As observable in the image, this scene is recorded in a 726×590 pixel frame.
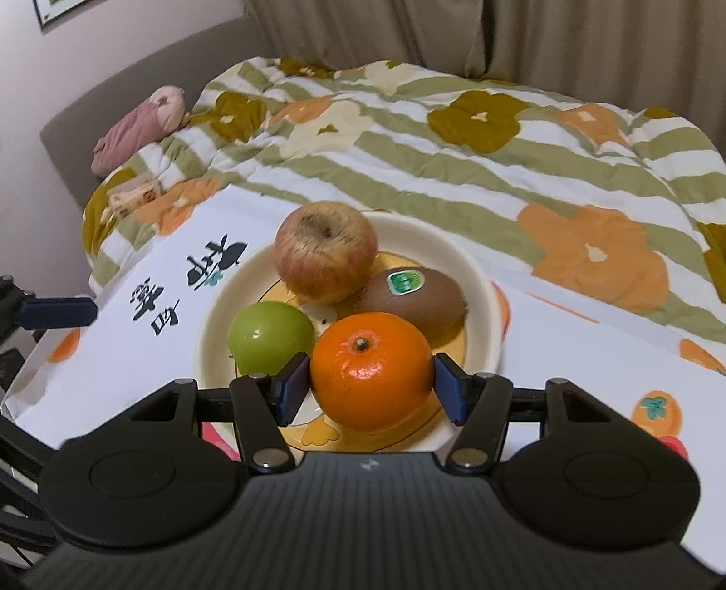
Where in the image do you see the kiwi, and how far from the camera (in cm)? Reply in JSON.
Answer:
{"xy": [415, 300], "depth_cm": 19.6}

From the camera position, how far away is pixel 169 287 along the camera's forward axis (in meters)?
0.307

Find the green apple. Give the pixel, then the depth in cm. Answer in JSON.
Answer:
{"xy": [270, 336], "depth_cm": 18.2}

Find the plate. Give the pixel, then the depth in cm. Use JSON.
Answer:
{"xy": [481, 291], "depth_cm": 20.2}

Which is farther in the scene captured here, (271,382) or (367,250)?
(367,250)

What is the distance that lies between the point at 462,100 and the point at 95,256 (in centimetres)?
114.3

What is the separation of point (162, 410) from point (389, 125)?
845mm

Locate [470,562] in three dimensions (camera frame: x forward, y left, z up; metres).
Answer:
(0.032, -0.014, -0.038)

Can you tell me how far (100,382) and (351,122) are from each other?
82.3cm

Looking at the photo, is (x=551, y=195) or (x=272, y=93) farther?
(x=272, y=93)

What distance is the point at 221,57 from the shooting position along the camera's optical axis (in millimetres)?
1120

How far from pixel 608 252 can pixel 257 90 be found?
1.211m

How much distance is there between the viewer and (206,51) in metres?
1.056

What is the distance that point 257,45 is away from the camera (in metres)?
1.261

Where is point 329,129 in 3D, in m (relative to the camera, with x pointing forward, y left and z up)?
(0.854, 0.104, 0.412)

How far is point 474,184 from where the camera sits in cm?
60.8

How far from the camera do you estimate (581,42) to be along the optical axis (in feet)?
2.311

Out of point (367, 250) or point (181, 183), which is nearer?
point (367, 250)

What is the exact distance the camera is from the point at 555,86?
0.874 meters

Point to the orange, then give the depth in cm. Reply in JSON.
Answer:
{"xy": [371, 372], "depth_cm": 12.0}

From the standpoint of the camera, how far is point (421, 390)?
124 mm
